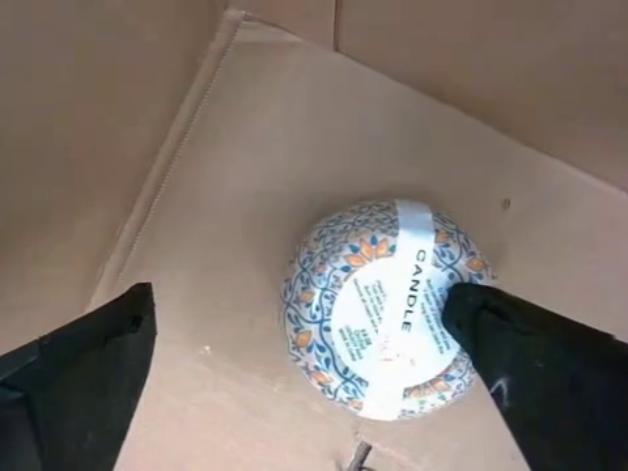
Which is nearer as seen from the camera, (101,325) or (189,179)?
(101,325)

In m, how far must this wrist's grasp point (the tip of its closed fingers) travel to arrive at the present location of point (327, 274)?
0.02

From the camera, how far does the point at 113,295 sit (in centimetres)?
16.0

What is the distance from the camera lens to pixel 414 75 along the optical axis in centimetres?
14.2

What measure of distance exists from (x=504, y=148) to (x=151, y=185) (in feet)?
0.42

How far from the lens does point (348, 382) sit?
12.2 centimetres

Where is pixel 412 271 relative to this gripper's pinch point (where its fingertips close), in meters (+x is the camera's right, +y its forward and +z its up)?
(0.026, 0.012, 0.009)

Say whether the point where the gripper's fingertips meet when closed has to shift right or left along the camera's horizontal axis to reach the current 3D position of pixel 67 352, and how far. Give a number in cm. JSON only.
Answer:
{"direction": "left", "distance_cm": 4.1}

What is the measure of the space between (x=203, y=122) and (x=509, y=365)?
0.404 feet

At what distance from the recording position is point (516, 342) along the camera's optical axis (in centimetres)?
9.0

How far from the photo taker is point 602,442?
7.1cm

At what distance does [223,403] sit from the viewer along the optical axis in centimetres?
16.2

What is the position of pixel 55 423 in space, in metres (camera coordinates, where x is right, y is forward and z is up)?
(-0.039, 0.061, -0.029)

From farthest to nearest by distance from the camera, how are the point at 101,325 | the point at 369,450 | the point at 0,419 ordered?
the point at 369,450, the point at 101,325, the point at 0,419

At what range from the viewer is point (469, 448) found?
16.4 cm

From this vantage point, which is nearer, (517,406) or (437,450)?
(517,406)

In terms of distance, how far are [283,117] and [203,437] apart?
12.7 centimetres

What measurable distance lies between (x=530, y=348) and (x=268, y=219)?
3.79 inches

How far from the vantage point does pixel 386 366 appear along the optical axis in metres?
0.12

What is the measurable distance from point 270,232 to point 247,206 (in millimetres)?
13

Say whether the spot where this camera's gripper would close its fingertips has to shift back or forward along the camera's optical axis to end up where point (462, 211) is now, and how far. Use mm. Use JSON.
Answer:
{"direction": "forward", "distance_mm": 45}

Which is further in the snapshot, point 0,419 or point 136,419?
point 136,419

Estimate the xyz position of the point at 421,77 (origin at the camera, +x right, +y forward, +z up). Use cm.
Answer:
(3.5, 14.1, 5.1)

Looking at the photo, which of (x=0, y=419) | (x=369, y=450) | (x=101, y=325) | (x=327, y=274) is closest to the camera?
(x=0, y=419)

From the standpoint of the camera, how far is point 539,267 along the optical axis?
15.5cm

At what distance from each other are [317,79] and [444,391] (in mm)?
109

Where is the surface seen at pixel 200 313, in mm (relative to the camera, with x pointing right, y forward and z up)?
(-44, 160, -30)
